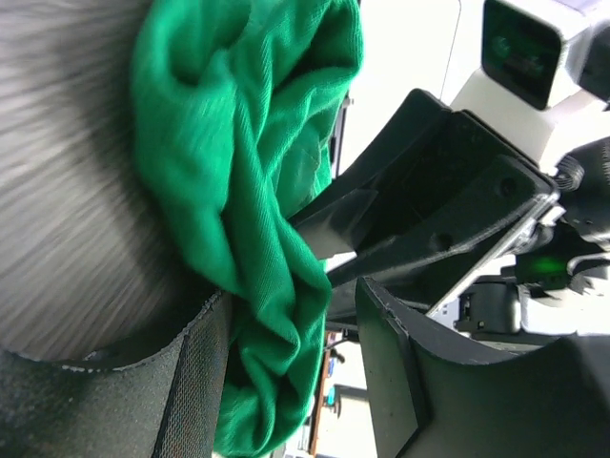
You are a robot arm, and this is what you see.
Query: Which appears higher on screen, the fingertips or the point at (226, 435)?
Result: the fingertips
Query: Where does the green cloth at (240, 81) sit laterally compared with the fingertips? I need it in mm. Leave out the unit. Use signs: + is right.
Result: -13
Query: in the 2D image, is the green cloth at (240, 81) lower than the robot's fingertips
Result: no
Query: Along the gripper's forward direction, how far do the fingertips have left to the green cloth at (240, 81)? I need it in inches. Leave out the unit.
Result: 0.3
